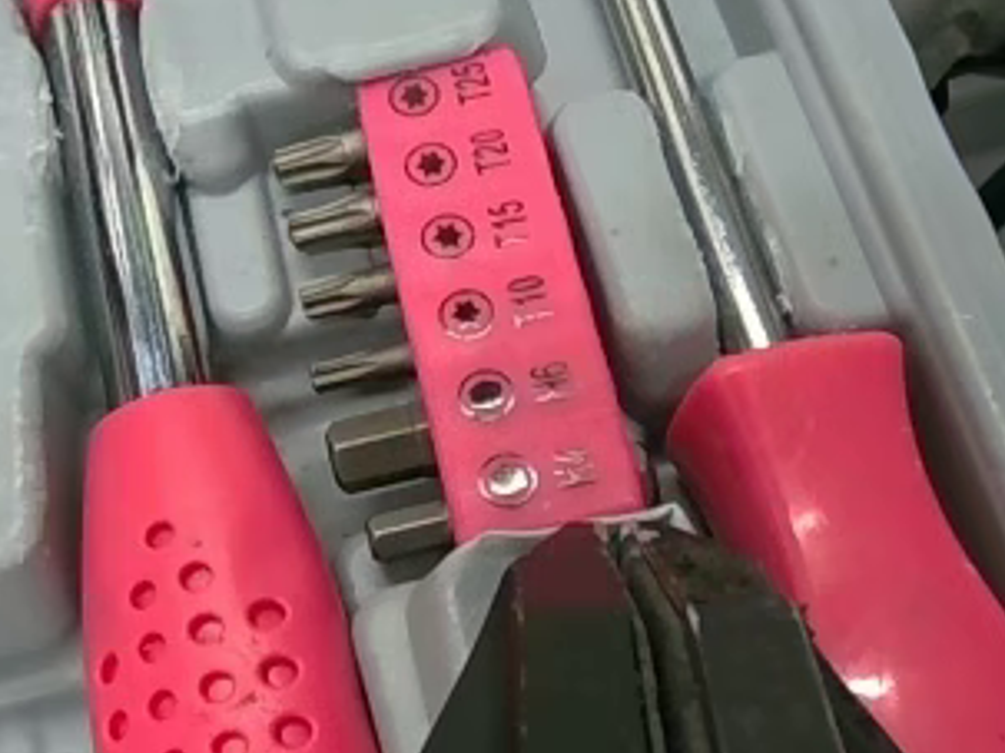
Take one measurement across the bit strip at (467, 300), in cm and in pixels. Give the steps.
True size ≈ 1.6 cm
Endpoints: (404, 316), (581, 274)
Apparent size = sqrt((581 - 404)^2 + (316 - 274)^2) = 182 px
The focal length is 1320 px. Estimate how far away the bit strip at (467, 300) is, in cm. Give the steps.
Depth = focal length * true size / apparent size = 1320 * 1.6 / 182 = 11.6 cm
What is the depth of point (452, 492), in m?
0.108
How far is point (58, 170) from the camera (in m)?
0.122
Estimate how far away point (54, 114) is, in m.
0.124
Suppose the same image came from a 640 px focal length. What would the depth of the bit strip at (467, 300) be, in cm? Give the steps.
Depth = focal length * true size / apparent size = 640 * 1.6 / 182 = 5.6 cm
